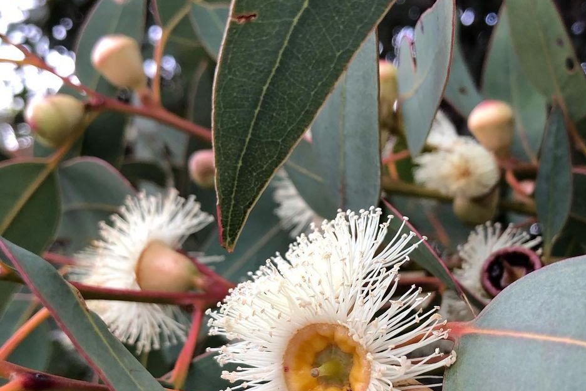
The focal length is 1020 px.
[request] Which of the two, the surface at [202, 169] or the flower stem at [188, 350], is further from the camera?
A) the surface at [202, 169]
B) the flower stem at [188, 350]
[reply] A)
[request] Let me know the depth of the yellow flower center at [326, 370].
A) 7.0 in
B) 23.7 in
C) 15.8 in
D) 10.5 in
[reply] A)
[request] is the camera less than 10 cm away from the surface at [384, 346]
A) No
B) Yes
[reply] A)
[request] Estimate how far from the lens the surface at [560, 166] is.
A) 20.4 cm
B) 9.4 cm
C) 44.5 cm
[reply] A)
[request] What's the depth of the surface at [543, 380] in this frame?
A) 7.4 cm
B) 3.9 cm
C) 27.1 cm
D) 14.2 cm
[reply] D)
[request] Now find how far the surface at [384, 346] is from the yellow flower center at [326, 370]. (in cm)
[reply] 1.4 cm
